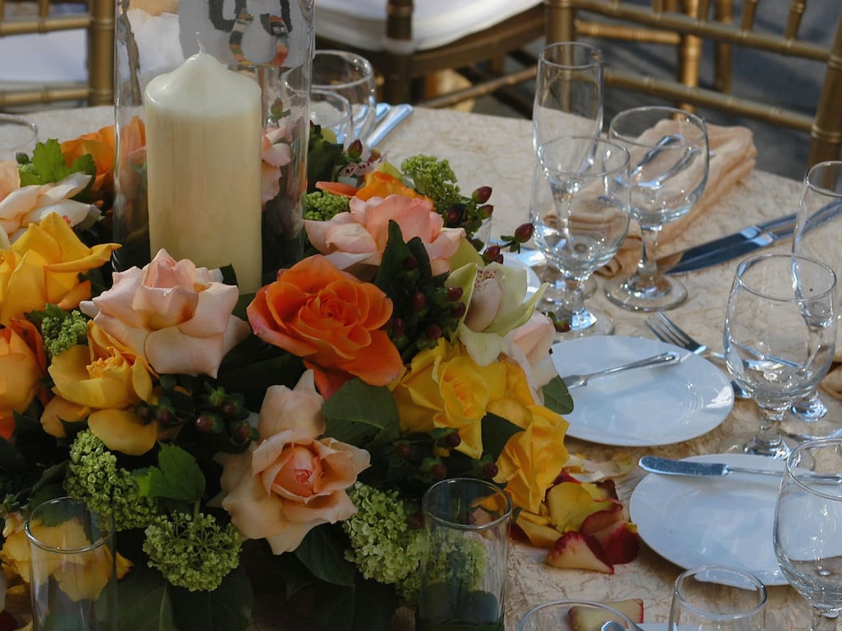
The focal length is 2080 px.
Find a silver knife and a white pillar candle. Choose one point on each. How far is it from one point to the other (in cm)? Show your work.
Silver knife: at (725, 470), depth ≈ 147.2 cm
White pillar candle: at (206, 167), depth ≈ 129.1 cm
Difference across the image ≈ 41.1 cm
Depth difference = 147.2 − 129.1 = 18.1 cm
Distance = √(difference across the image² + depth difference²) = √(41.1² + 18.1²) = 44.9 cm
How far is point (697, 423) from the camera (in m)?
1.532
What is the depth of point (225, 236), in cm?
131.6
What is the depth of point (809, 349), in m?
1.438
